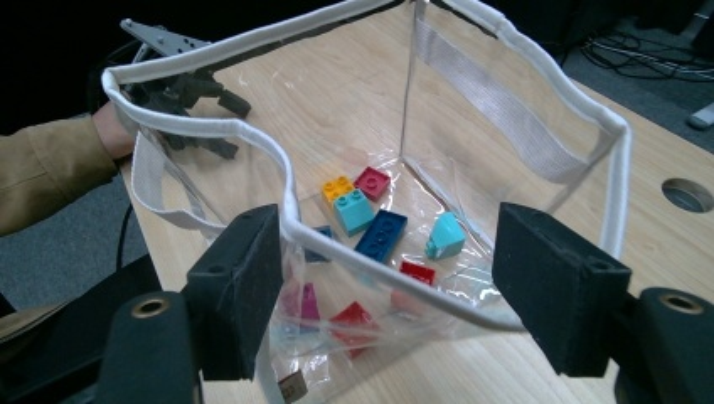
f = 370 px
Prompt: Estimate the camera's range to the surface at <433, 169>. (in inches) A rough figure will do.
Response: Approximately 17 inches

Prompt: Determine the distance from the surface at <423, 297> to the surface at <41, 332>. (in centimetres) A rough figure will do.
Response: Approximately 49 centimetres

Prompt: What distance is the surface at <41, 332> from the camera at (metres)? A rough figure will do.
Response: Approximately 0.42 metres

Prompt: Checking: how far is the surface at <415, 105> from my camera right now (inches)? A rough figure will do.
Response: Approximately 15 inches

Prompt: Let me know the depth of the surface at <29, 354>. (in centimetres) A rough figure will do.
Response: Approximately 40 centimetres

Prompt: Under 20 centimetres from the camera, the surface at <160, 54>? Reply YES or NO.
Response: NO

